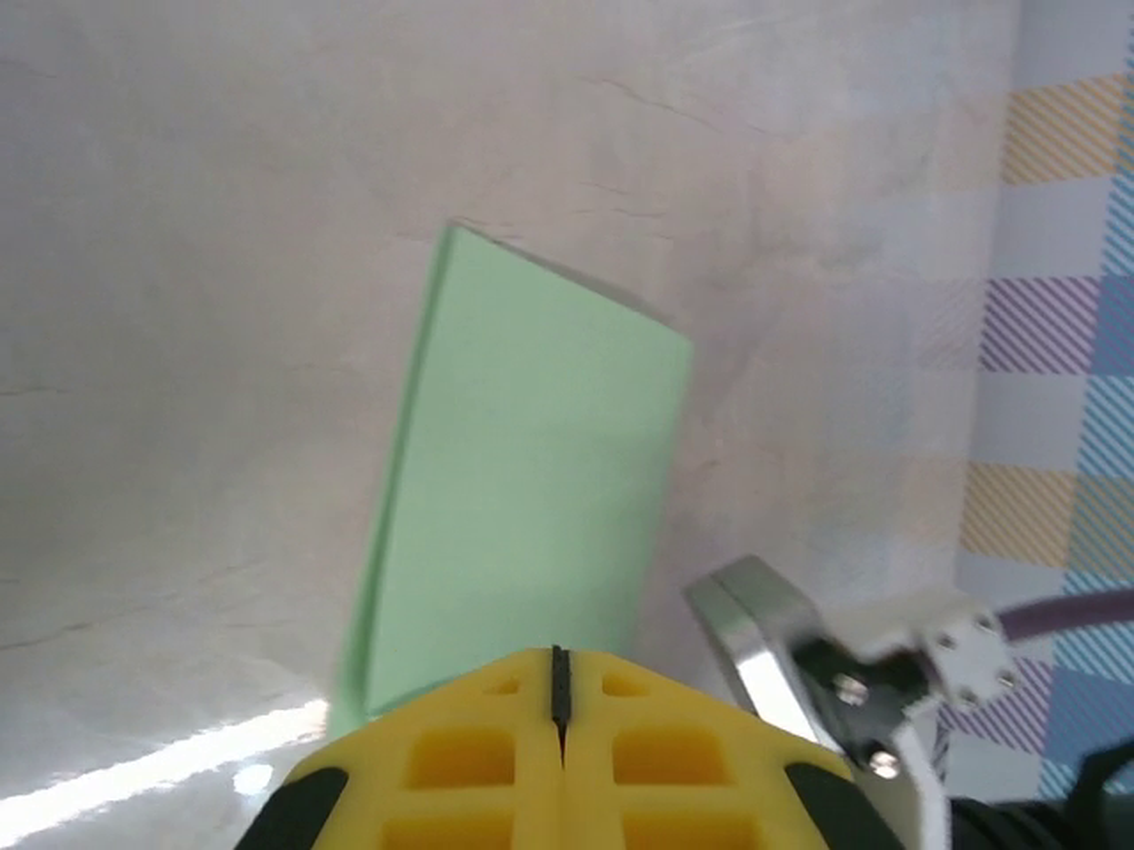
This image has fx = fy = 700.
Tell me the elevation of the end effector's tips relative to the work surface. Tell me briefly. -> The fingertips are 0.058 meters off the work surface.
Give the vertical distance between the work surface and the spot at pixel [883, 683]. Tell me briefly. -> Measured up from the work surface, the spot at pixel [883, 683] is at 0.077 meters.
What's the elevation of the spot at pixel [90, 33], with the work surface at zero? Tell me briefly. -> Relative to the work surface, the height of the spot at pixel [90, 33] is 0.000 meters.
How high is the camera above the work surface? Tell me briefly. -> The lens's height over the work surface is 0.114 meters.
